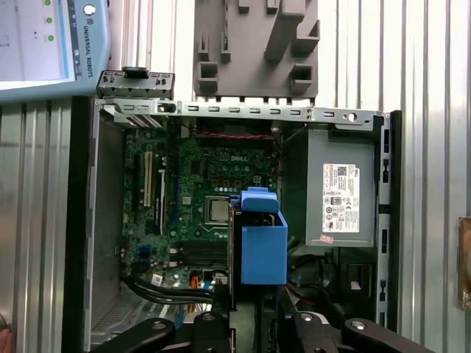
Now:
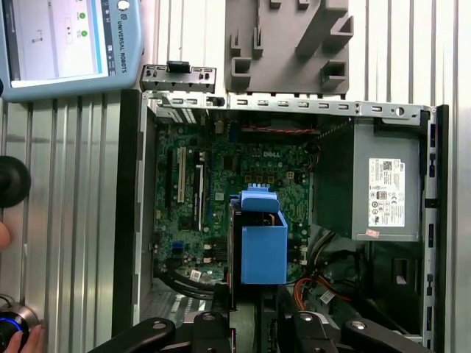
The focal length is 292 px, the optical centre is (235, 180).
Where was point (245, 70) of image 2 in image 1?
[213, 74]
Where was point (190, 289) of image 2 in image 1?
[152, 293]
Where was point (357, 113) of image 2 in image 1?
[308, 119]
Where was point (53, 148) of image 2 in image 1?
[22, 152]
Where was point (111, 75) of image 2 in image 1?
[78, 79]
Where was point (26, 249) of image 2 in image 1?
out of view
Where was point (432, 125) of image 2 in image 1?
[386, 130]
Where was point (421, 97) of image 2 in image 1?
[391, 101]
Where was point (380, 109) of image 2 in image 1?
[332, 115]
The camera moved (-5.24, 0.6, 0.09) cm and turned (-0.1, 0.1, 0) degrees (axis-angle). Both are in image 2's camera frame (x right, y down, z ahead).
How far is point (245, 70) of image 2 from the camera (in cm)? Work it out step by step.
Match in image 1: (213, 74)
Lens distortion: small
Corrected for the turn = (213, 74) rotated by (0.1, -0.1, 0) degrees = (212, 73)
Parallax in x = 212 − 245 = -33 px
Pixels from centre = 212 − 235 = -23 px
Depth = (focal length × move right − pixels from centre × move ahead) ÷ parallax = (292 × (-5.24) − (-23) × 0.09) ÷ (-33) = (-1530.08 − (-2.07)) ÷ (-33) = -1528.01 ÷ (-33) = 46.3 cm
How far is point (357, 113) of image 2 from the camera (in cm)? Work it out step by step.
Match in image 1: (308, 119)
Lens distortion: small
Corrected for the turn = (308, 119) rotated by (0.1, -0.1, 0) degrees = (307, 118)
Parallax in x = 307 − 357 = -50 px
Pixels from centre = 307 − 235 = 72 px
Depth = (focal length × move right − pixels from centre × move ahead) ÷ parallax = (292 × (-5.24) − 72 × 0.09) ÷ (-50) = (-1530.08 − 6.48) ÷ (-50) = -1536.56 ÷ (-50) = 30.7 cm
